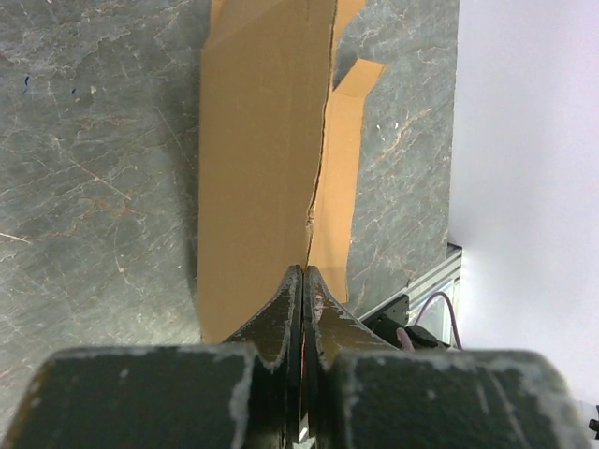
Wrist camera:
- Distance of the point at <442, 397> from the lens in cm? A rough figure will do. Reply in plain English.
- 3cm or so.
- How much farther off is the point at <456, 139> than the point at <547, 171> in cm? A rough figure will do. Reply in plain English.
- Around 10cm deeper.
- What's the depth to the point at <18, 197> in cm? A rough figure will do. Reply in plain English.
- It's 30cm away.
- How far does the point at <21, 320> lie from the point of view of this shot in cm? A rough figure will do. Reply in plain English.
- Close to 32cm.
- does the point at <559, 239> exceed 31cm in distance from the camera
- Yes
- Find the distance between the point at <192, 167> and the camera. Use cm. A rough figure will do. Reply in plain English.
- Somewhere near 39cm.
